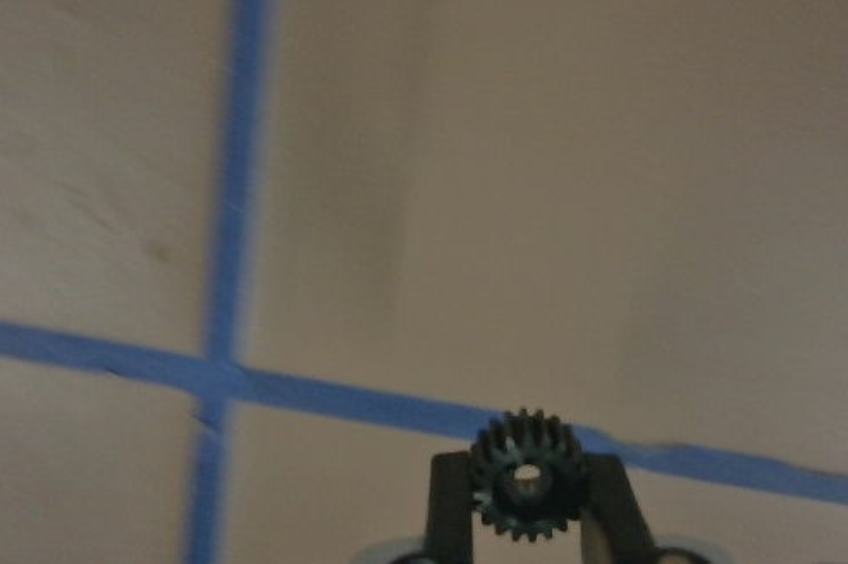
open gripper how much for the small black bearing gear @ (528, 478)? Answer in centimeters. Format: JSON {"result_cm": 2.1}
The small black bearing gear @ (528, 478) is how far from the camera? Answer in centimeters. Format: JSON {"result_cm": 15.3}
